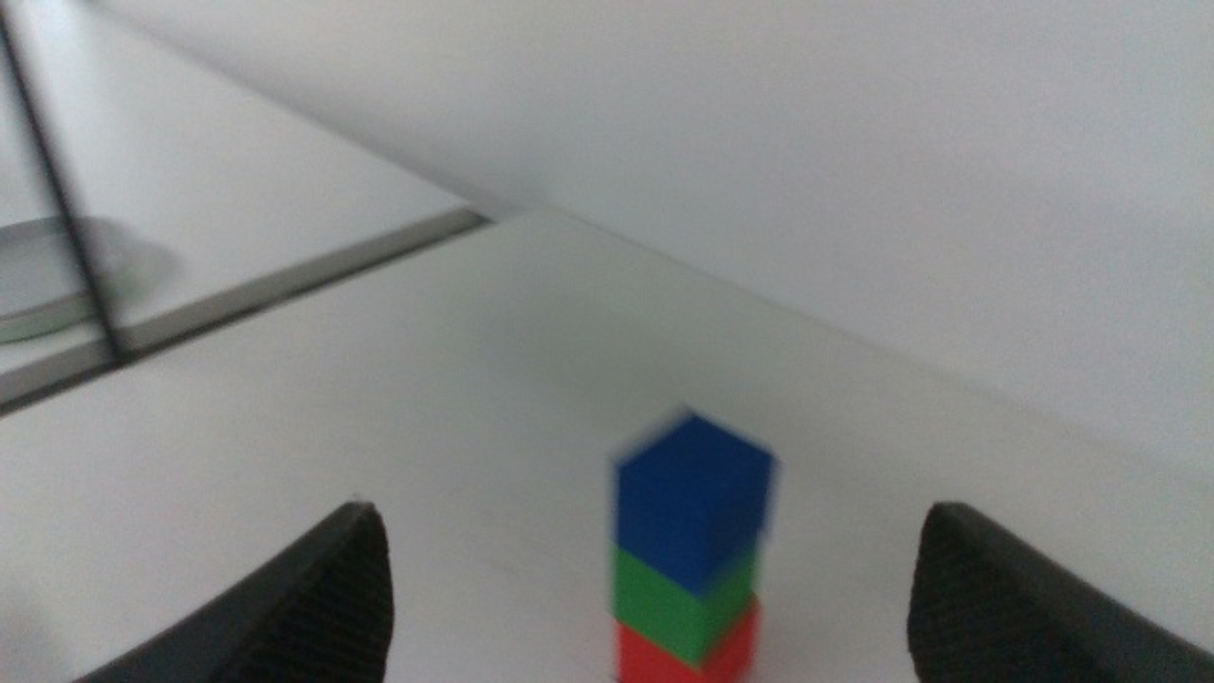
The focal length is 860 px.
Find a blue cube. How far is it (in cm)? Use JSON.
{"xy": [691, 498], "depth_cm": 32.9}
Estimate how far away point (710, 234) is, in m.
0.759
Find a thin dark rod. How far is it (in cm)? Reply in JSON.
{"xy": [55, 184], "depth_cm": 58.5}
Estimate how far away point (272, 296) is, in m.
0.753
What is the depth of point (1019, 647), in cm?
9.3
